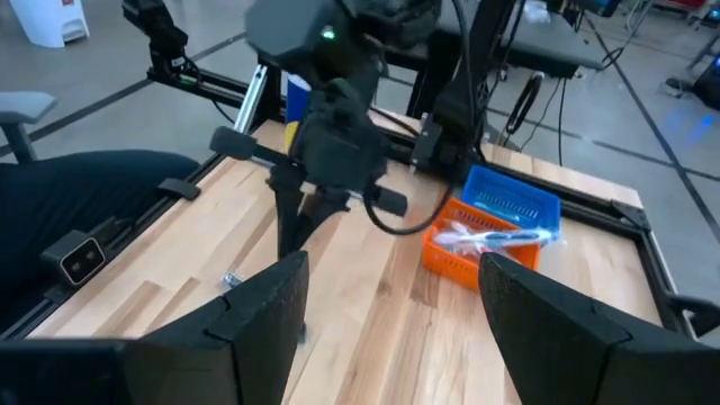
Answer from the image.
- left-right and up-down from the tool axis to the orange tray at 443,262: 10.1 centimeters right / 19.3 centimeters down
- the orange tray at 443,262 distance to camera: 49.6 centimeters
